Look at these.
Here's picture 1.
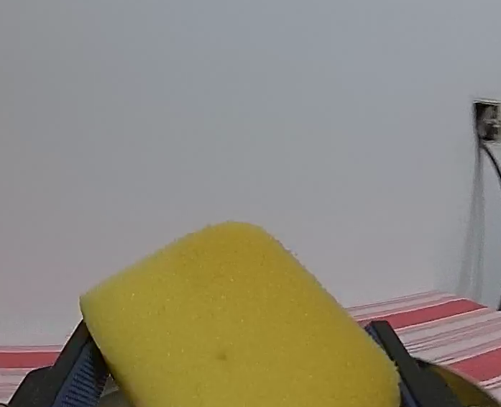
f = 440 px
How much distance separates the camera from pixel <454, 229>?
65.6 centimeters
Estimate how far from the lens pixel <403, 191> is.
61.9 centimeters
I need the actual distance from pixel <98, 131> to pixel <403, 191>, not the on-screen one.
42.2 centimeters
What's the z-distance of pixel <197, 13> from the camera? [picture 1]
51.1 centimeters
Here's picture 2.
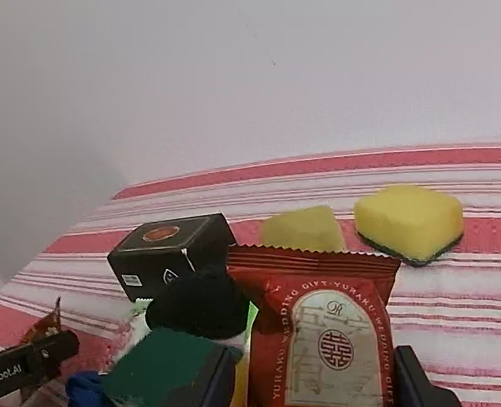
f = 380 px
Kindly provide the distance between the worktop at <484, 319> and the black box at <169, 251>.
19.8 centimeters
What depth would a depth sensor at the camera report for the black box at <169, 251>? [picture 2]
24.6 centimeters
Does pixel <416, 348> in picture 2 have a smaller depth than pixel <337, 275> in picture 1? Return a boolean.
True
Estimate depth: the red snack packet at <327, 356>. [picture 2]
9.8 centimeters
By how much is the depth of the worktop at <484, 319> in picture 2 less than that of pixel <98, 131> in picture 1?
31.0 centimeters
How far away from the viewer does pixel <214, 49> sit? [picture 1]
52.1 centimeters
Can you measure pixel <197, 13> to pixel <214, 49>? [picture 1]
5.1 centimeters
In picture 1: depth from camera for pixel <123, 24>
48.2 centimeters
